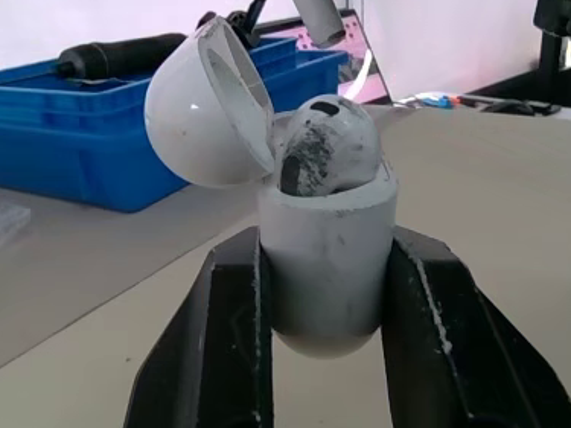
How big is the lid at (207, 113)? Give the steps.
Real size: about 1.9 cm
Endpoints: (174, 52), (244, 182)
Size in pixels = sqrt((244 - 174)^2 + (182 - 52)^2) = 148 px
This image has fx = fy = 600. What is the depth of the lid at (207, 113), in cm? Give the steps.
Depth = focal length * real size / size in pixels = 600 * 1.9 / 148 = 7.7 cm
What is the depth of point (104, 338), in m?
0.274
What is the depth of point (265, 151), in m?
0.079
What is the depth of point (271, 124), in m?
0.085
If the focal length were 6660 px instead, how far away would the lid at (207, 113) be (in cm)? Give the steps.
Depth = focal length * real size / size in pixels = 6660 * 1.9 / 148 = 85.5 cm
